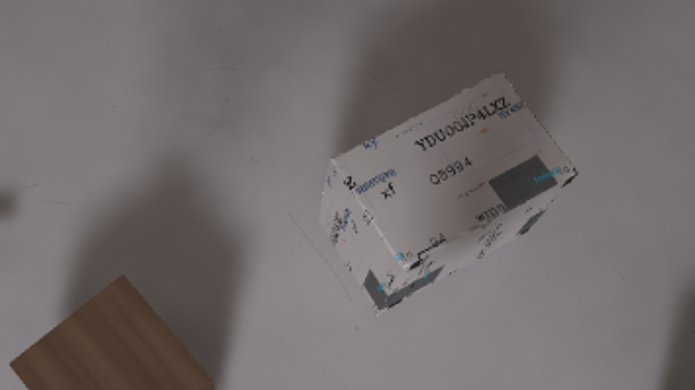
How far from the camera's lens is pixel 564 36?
31.8 centimetres

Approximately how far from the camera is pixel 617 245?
0.285 metres

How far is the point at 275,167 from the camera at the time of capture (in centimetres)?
28.4

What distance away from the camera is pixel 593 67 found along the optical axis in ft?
1.029

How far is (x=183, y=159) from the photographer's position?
282 mm

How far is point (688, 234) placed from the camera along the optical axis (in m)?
0.290

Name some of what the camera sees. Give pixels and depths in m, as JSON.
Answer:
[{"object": "box", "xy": [440, 191], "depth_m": 0.232}, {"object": "block", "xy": [116, 383], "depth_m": 0.209}]

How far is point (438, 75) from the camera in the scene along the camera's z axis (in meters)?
0.306

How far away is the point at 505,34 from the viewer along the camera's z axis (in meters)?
0.316

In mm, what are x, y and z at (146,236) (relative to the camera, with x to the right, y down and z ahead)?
(-69, 14, 269)
